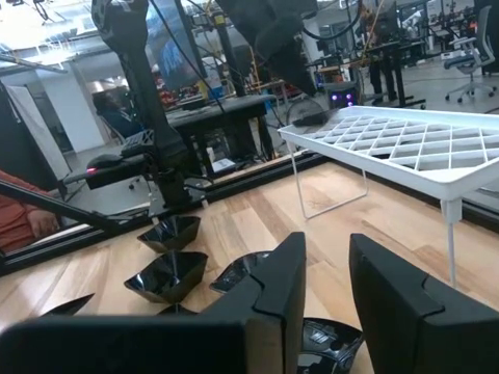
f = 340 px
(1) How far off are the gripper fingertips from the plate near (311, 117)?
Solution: About 0.415 m straight-line.
